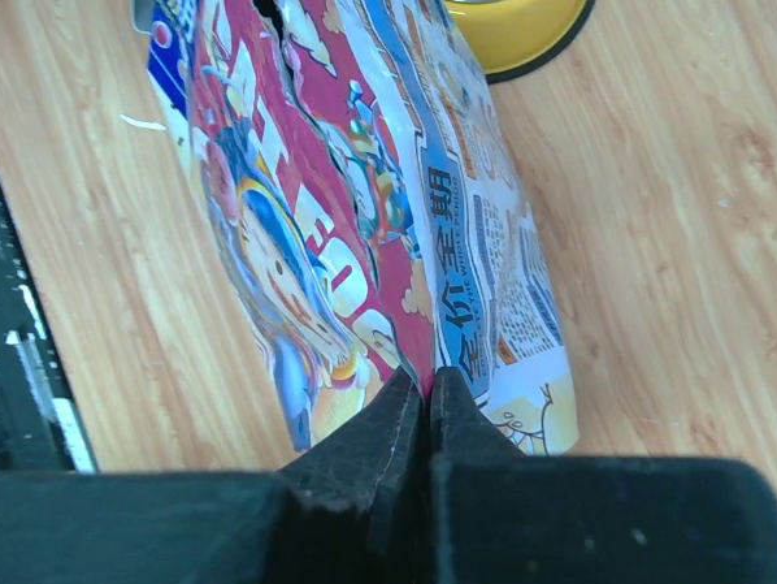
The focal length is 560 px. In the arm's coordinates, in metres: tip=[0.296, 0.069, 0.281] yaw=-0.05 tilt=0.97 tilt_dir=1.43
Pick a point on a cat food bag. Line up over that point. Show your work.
Cat food bag: pixel (324, 94)
Spot straight below the gripper: (404, 365)
Error right in the picture ≈ -0.030 m
Error up in the picture ≈ 0.079 m
Picture right, in the arm's axes = (cos(yaw), sin(yaw)) = (cos(-0.05), sin(-0.05)) = (0.999, -0.050)
Picture up, in the arm's axes = (-sin(yaw), cos(yaw)) = (0.050, 0.999)
Move = error right × picture right + error up × picture up = -0.030 × (0.999, -0.050) + 0.079 × (0.050, 0.999) = (-0.026, 0.080) m
Target = tip + move = (0.296, 0.069) + (-0.026, 0.080) = (0.270, 0.149) m
Distance to move = √((-0.026)² + 0.080²) = 0.084 m
Lined up before moving (within 0.02 m)? 0.084 ≥ 0.02, so no
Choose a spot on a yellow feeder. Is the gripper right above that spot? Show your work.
Yellow feeder: pixel (519, 31)
Spot straight below the gripper: (404, 365)
Error right in the picture ≈ 0.083 m
Error up in the picture ≈ 0.248 m
Picture right, in the arm's axes = (cos(yaw), sin(yaw)) = (cos(-0.05), sin(-0.05)) = (0.999, -0.050)
Picture up, in the arm's axes = (-sin(yaw), cos(yaw)) = (0.050, 0.999)
Move = error right × picture right + error up × picture up = 0.083 × (0.999, -0.050) + 0.248 × (0.050, 0.999) = (0.095, 0.244) m
Target = tip + move = (0.296, 0.069) + (0.095, 0.244) = (0.391, 0.313) m
Distance to move = √(0.095² + 0.244²) = 0.262 m
Lined up (within 0.02 m)? 0.262 ≥ 0.02, so no
